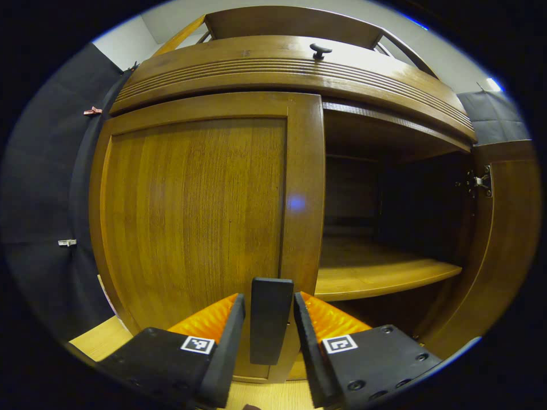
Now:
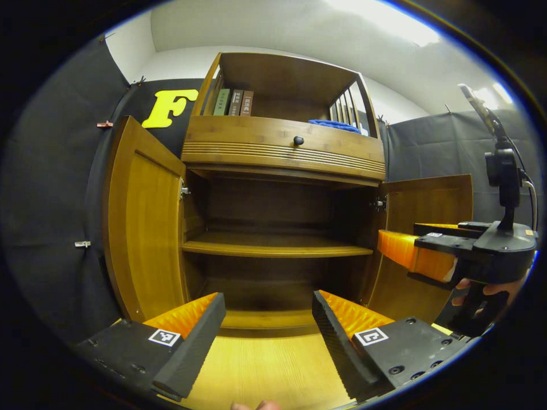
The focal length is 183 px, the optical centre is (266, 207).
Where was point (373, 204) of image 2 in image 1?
[466, 183]
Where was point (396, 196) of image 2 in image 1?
[503, 169]
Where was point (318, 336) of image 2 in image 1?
hidden
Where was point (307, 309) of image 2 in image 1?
hidden
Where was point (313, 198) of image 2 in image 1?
[353, 182]
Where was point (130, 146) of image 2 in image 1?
moved
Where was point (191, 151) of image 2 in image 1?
[127, 97]
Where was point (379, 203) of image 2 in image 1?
[477, 181]
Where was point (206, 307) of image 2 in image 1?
on the gripper
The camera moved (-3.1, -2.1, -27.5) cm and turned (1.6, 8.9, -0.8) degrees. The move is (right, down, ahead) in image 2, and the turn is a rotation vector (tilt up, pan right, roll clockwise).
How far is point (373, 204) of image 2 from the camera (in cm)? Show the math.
Same point in image 1: (466, 183)
Lens distortion: too large to triangulate
Depth ~ 47.9 cm
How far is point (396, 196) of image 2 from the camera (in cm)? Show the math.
Same point in image 1: (503, 169)
Lens distortion: too large to triangulate
Depth ~ 38.3 cm
